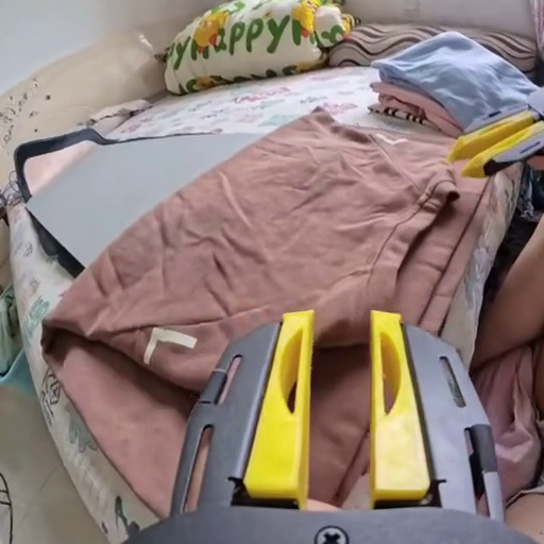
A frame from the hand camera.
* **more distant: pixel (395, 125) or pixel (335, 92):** pixel (335, 92)
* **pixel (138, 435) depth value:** 0.202 metres
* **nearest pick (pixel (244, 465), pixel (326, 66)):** pixel (244, 465)
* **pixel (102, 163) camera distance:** 1.000 metres
